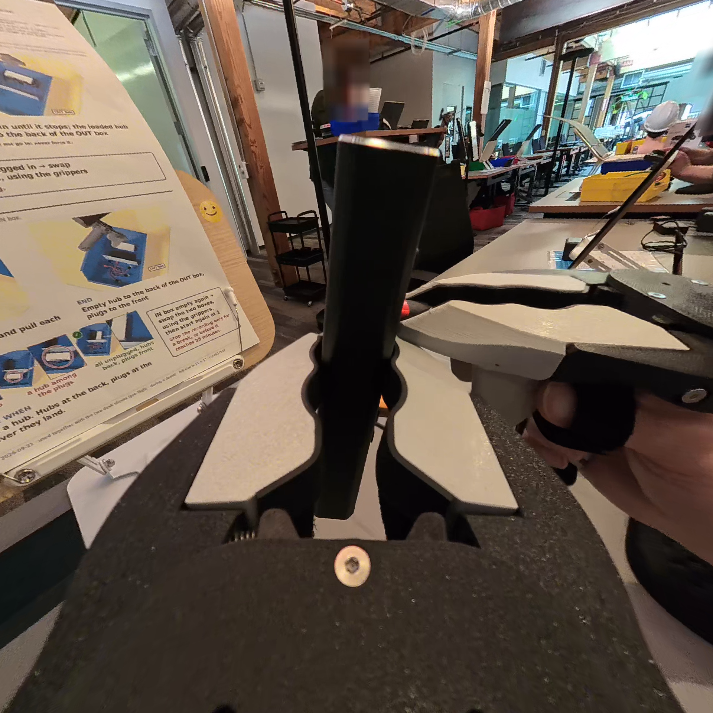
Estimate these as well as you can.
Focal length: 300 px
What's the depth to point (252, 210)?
4.46 metres
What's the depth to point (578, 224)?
1.39 metres
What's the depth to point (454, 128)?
4.00 metres
